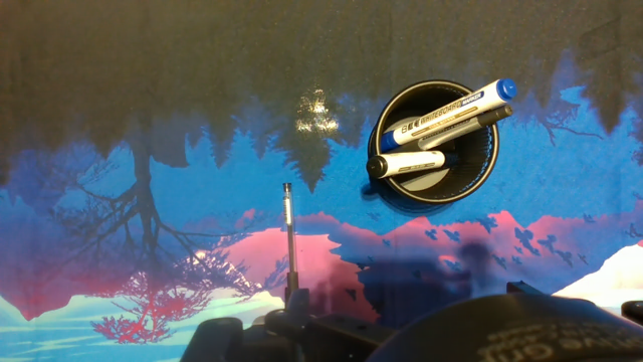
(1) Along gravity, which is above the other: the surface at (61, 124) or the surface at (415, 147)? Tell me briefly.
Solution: Of the surface at (61, 124) and the surface at (415, 147), the surface at (415, 147) is higher.
